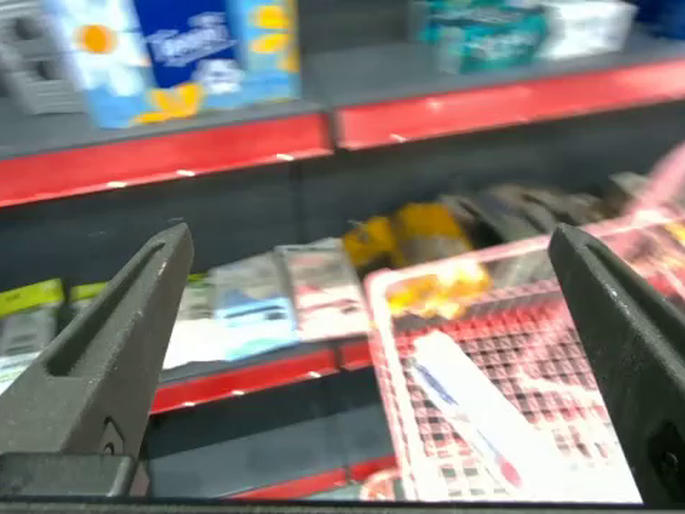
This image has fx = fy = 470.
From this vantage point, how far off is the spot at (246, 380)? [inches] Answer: roughly 29.9 in
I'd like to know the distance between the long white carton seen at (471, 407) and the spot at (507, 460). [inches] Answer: roughly 2.6 in
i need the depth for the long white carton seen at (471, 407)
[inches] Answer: roughly 21.3 in
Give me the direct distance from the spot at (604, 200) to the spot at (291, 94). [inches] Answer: roughly 33.0 in
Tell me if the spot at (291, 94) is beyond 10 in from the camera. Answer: yep
